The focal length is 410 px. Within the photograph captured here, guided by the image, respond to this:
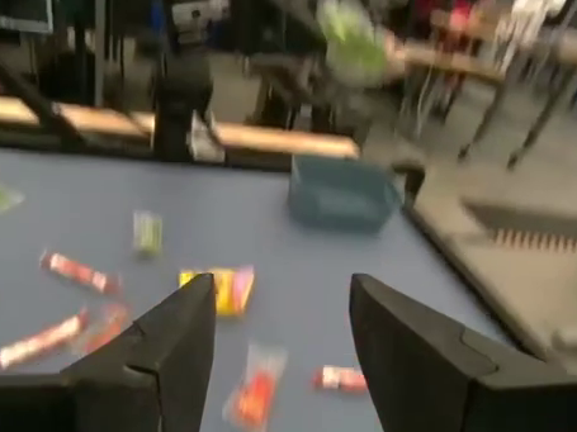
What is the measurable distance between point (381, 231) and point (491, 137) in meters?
4.054

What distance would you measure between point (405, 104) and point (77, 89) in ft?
9.905

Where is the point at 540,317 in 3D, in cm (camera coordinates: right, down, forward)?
(118.2, 48.1, 206.3)

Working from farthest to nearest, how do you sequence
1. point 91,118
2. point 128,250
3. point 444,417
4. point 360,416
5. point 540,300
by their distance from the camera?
1. point 540,300
2. point 91,118
3. point 128,250
4. point 360,416
5. point 444,417

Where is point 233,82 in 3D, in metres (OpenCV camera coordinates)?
(-0.487, -1.167, 3.582)

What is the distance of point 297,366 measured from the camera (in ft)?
1.211

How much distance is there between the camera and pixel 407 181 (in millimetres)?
761

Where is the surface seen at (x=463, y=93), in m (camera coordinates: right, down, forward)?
(1.722, -1.224, 4.294)

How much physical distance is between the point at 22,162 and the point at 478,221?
2.753m

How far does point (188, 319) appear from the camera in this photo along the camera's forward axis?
0.076m

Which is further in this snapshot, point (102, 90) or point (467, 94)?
point (467, 94)

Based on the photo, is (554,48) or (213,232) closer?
(213,232)

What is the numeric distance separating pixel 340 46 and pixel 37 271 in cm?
34.0

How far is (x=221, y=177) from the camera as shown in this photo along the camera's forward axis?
0.615m

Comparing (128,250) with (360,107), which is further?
(360,107)

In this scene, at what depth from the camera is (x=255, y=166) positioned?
0.655m

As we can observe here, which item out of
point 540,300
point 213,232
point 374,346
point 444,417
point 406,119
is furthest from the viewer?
point 406,119

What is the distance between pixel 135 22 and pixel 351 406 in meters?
3.111

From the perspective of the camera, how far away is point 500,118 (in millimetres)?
3929

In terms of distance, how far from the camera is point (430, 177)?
3212 mm

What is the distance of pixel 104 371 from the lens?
0.056 metres

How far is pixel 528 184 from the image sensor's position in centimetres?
361.6

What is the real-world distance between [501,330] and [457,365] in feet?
1.595
